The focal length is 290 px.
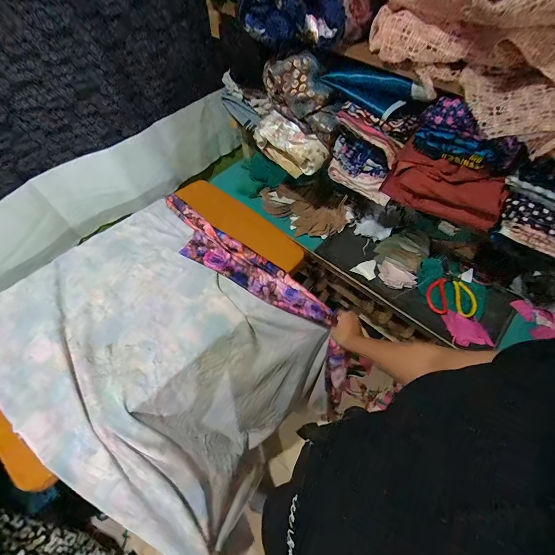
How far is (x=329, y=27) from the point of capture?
22.45 inches

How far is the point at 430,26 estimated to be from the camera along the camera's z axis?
1.600 ft

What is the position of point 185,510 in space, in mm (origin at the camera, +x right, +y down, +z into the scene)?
(-169, 430, 534)

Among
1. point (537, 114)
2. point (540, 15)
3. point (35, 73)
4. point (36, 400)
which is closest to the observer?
point (540, 15)

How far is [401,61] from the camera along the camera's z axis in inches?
20.81

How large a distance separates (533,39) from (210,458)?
0.986m

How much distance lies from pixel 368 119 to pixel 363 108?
26 millimetres

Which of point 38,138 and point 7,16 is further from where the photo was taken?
point 38,138

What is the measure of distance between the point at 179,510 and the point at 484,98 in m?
0.885

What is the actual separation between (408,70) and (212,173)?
802 millimetres

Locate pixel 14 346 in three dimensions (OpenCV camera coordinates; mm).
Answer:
(-578, 151, 636)

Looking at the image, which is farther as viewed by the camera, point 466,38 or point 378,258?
point 378,258

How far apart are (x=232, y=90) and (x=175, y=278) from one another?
1.974 feet

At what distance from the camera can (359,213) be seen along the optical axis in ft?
3.135

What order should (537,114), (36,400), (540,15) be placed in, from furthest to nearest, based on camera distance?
(36,400) > (537,114) > (540,15)

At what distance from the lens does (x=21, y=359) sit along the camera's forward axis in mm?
618

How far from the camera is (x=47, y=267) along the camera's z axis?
77.3 centimetres

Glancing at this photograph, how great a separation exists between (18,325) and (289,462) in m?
0.998

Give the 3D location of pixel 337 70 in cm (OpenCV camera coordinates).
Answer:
(13.1, -45.2, 63.2)

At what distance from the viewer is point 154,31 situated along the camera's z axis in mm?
755

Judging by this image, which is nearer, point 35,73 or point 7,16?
point 7,16

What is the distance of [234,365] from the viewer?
70.2 cm

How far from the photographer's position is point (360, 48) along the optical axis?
573mm
